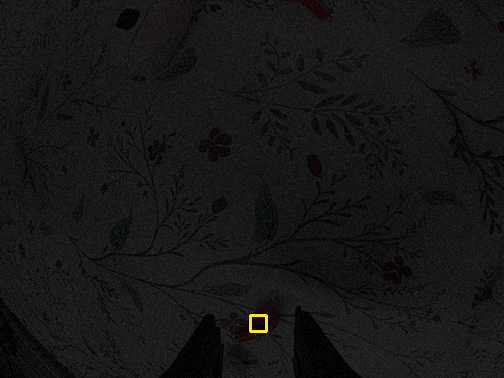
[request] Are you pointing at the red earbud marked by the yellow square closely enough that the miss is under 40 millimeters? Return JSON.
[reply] {"value": true}
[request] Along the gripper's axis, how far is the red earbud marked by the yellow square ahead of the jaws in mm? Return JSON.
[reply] {"value_mm": 14}
